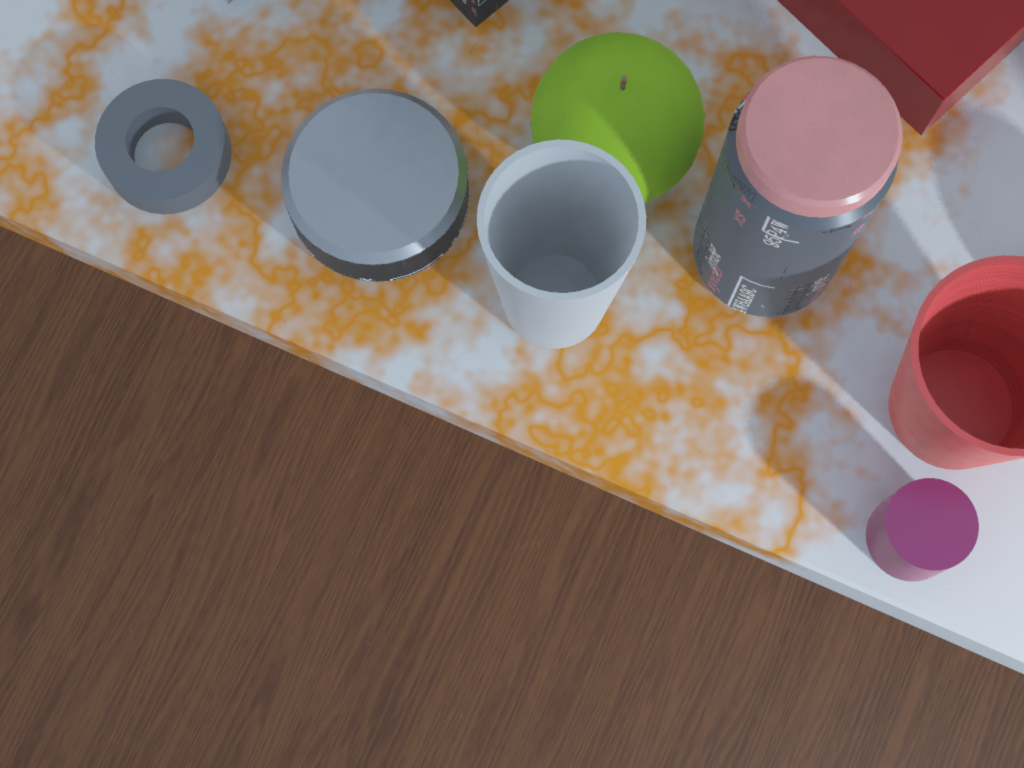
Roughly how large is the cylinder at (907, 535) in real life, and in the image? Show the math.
Actual size: about 5.1 cm
Edges: (870, 554), (972, 503)
Size in the image = sqrt((972 - 870)^2 + (554 - 503)^2) = 114 px
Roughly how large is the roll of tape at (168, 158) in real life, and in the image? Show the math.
Actual size: about 6.4 cm
Edges: (133, 86), (193, 207)
Size in the image = sqrt((193 - 133)^2 + (207 - 86)^2) = 135 px
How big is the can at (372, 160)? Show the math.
Actual size: about 8.8 cm
Edges: (367, 89), (382, 281)
Size in the image = sqrt((382 - 367)^2 + (281 - 89)^2) = 193 px
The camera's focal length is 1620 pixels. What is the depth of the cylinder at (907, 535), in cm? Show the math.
Depth = focal length * actual size / size in the image = 1620 * 5.1 / 114 = 72.5 cm
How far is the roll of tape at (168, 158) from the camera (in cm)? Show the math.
Depth = focal length * actual size / size in the image = 1620 * 6.4 / 135 = 76.8 cm
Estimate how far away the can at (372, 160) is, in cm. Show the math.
Depth = focal length * actual size / size in the image = 1620 * 8.8 / 193 = 73.9 cm
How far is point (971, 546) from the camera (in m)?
0.689
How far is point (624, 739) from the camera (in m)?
1.350
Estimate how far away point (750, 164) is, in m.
0.617
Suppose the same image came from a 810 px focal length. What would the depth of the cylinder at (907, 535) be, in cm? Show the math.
Depth = focal length * actual size / size in the image = 810 * 5.1 / 114 = 36.2 cm
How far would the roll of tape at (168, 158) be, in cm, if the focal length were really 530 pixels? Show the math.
Depth = focal length * actual size / size in the image = 530 * 6.4 / 135 = 25.1 cm
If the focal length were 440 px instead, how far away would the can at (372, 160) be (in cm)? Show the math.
Depth = focal length * actual size / size in the image = 440 * 8.8 / 193 = 20.1 cm
